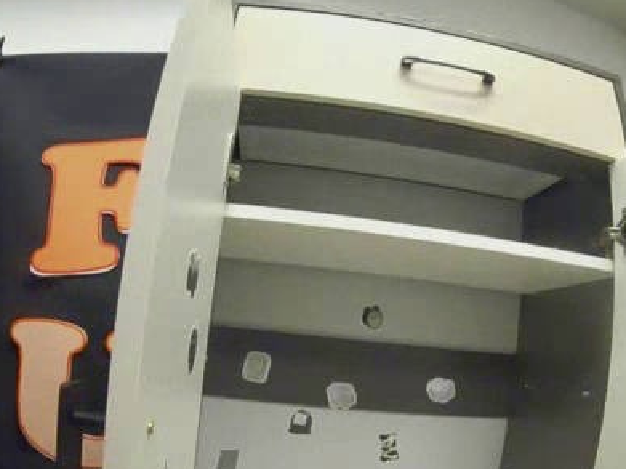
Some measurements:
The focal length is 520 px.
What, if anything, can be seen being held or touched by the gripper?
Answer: Nothing visible
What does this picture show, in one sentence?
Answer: It shows an open, pale cabinet with a white shelf inside, next to a dark surface bearing large orange letters.
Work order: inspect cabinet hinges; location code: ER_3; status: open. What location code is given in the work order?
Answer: The location code is ER_3.
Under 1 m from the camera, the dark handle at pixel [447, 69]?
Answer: Yes
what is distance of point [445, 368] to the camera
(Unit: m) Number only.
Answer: 0.778
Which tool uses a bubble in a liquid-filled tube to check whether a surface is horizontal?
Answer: A spirit level uses a bubble in a tube to do this.
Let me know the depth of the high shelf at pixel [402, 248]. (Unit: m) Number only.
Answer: 0.571
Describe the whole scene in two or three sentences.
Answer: A pale cabinet stands open, with a white shelf inside and a closed panel with a dark handle above it. Several small patches or sticker-like items are scattered over the striped back of the lower compartment. To the left is a dark surface with large orange letters.
